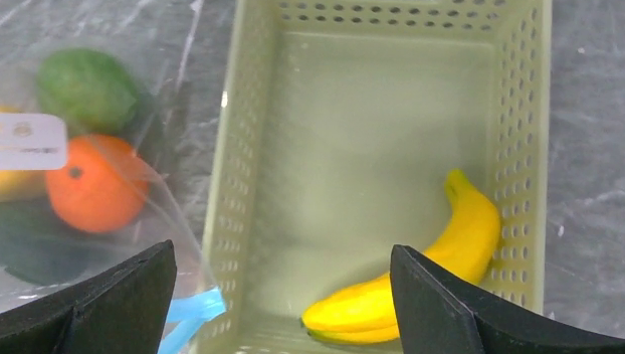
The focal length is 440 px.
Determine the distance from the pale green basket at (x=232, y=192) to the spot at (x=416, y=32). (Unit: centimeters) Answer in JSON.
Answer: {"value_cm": 20.6}
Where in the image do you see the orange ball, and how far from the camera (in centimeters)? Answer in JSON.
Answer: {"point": [94, 184], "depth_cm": 30.8}
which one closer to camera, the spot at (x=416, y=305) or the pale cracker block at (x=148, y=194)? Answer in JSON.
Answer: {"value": null}
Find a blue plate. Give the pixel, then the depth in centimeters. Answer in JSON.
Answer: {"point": null, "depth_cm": null}
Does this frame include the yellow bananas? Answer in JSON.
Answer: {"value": true}
